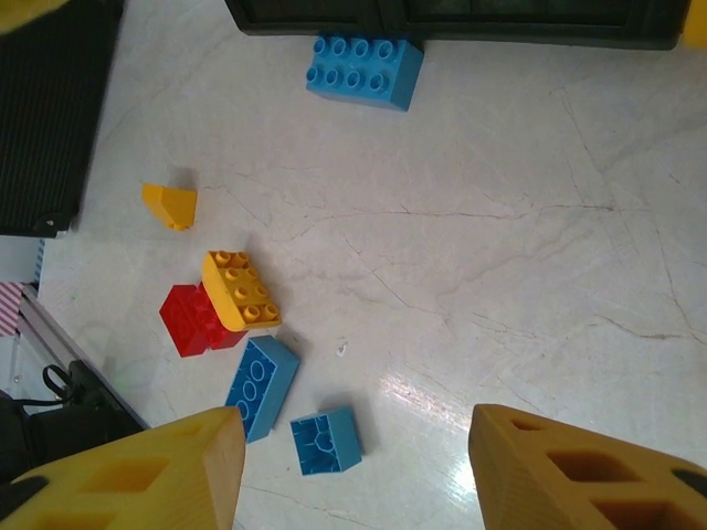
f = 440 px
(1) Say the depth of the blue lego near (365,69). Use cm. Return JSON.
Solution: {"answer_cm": 23.3}
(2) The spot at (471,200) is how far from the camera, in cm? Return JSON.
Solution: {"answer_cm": 21.5}
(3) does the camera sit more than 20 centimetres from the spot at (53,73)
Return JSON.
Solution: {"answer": true}
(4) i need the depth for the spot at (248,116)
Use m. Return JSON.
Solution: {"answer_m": 0.322}
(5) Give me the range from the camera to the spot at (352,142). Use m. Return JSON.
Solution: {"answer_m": 0.262}
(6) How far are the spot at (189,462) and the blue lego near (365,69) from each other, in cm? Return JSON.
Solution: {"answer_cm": 21.8}
